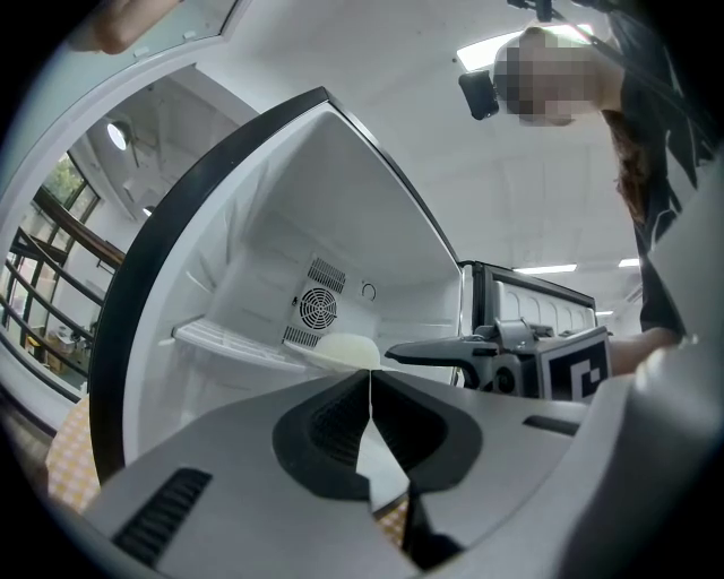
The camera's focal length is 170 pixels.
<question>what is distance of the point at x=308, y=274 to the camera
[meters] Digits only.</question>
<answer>0.325</answer>
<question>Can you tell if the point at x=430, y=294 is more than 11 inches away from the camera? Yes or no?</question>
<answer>Yes.</answer>
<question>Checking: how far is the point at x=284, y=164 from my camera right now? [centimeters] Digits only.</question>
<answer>15.1</answer>
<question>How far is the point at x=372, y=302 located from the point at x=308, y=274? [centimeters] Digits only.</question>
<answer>18.9</answer>
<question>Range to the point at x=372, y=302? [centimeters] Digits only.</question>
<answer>44.3</answer>
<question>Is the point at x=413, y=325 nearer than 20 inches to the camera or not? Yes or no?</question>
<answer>Yes.</answer>
